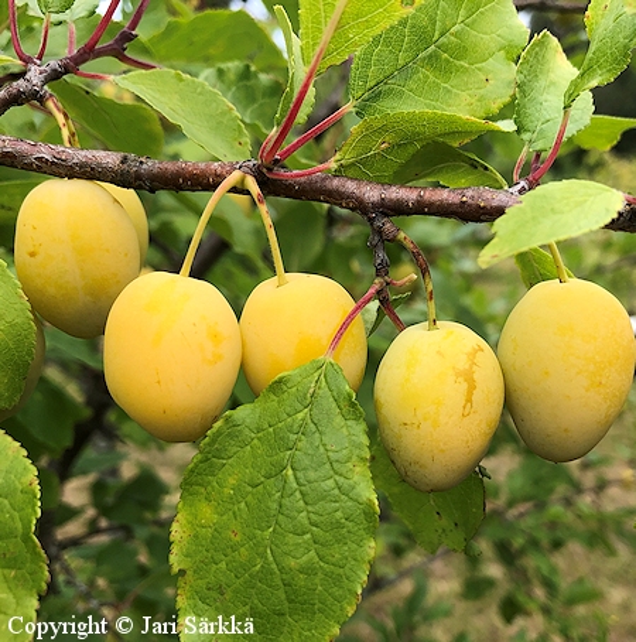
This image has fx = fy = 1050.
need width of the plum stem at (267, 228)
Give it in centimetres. 0.2 cm.
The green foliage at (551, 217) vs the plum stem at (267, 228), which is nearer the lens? The green foliage.
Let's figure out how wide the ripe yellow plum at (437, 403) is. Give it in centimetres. 2.9 cm.
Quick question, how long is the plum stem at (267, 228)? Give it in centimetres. 2.6 cm.
